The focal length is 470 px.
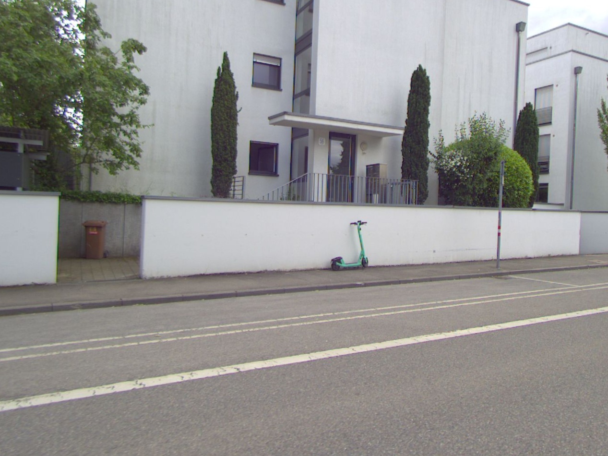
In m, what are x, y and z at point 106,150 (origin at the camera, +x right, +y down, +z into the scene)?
(-5.83, -2.22, 14.11)

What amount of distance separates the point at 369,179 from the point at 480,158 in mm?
4665

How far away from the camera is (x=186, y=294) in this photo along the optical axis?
8.47 m

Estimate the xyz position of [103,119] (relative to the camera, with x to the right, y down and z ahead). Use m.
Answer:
(-5.03, -2.62, 11.96)

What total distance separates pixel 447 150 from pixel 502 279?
17.0 ft

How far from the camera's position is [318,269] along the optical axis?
11345 mm

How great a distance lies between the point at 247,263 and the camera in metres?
10.8

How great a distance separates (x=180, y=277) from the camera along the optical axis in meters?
9.66

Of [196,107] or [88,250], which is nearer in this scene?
[88,250]

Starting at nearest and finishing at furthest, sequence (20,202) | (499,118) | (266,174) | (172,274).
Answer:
(20,202)
(172,274)
(266,174)
(499,118)

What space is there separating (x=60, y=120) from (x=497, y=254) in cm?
1321

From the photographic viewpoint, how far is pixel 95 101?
11197mm

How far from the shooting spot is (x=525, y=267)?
13404 millimetres

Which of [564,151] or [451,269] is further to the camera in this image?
[564,151]

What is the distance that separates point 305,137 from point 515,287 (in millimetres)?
7860

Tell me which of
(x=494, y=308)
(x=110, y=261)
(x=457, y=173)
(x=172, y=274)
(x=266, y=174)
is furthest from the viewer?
(x=266, y=174)

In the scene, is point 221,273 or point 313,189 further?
point 313,189

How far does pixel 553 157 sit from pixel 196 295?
84.1ft

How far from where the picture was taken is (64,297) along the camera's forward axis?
7731 mm

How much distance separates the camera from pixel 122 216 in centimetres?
1260

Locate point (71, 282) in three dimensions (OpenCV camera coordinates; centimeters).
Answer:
(-429, 95, 888)

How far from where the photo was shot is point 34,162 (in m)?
12.2

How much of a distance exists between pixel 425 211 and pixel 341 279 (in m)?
4.55
